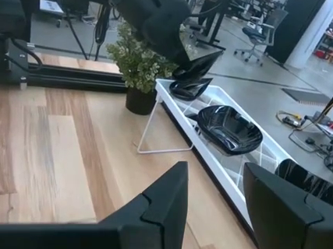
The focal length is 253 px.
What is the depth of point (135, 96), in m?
0.569
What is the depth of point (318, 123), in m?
3.293
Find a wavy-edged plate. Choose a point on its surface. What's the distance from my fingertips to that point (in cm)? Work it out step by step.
Where the fingertips would meet: pixel (216, 171), depth ≈ 10.9 cm
Wavy-edged plate: pixel (229, 129), depth ≈ 34.6 cm
Ahead = object depth − fingertip depth = 34.6 − 10.9 = 23.7 cm
Right of the fingertips ≈ 4.1 cm
Down from the fingertips ≈ -1.7 cm
Straight-line distance = √(ahead² + right² + down²) = √(23.7² + 4.1² + (-1.7)²) = 24.1 cm
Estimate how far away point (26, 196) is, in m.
0.332
